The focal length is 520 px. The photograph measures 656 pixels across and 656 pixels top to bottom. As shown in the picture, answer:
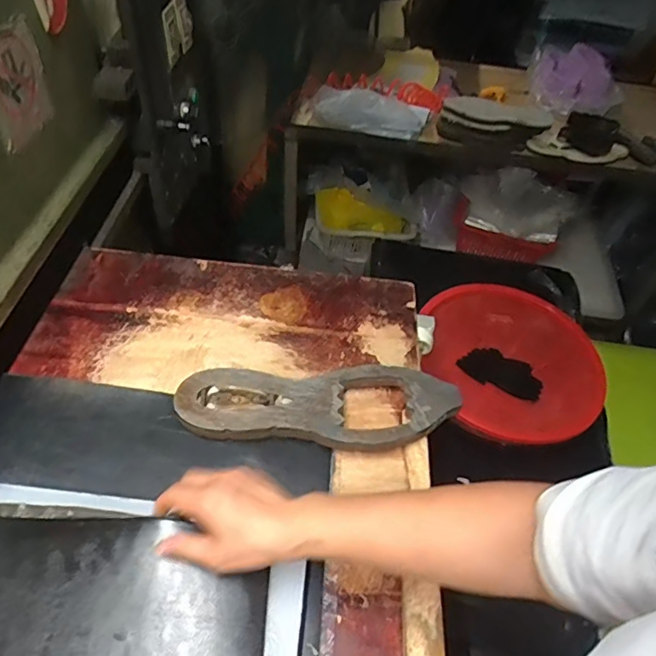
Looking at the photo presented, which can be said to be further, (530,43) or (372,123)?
(530,43)

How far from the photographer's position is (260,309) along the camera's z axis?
701 mm

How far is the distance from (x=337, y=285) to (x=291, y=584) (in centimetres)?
40.6

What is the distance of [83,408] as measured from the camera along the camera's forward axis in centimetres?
57.2

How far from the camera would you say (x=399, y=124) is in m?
1.305

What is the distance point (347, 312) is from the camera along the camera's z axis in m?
0.713

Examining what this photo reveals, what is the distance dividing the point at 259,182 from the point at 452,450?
1.087m

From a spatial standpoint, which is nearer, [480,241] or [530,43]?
[480,241]

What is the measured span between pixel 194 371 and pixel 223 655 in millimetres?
305

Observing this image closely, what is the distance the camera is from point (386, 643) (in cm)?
46.2

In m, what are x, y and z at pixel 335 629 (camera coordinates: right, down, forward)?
(0.006, 0.268, 0.466)

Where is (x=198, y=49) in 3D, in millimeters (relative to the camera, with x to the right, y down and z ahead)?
(-277, -596, 1123)

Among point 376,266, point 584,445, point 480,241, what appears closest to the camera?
point 584,445

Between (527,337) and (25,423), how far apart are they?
3.275 feet

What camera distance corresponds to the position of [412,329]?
2.310 ft

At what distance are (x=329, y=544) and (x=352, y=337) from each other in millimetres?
319

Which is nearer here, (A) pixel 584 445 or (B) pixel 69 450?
(B) pixel 69 450

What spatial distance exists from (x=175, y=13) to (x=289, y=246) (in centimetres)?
87.6

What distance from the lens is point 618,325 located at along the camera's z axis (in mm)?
1756

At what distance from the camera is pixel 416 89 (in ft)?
4.321

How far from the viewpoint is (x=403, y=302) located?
734mm

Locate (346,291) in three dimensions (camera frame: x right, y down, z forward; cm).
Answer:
(2.6, -5.1, 73.9)

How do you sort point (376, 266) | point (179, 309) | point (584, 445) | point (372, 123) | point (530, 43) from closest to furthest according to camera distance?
point (179, 309), point (584, 445), point (372, 123), point (376, 266), point (530, 43)
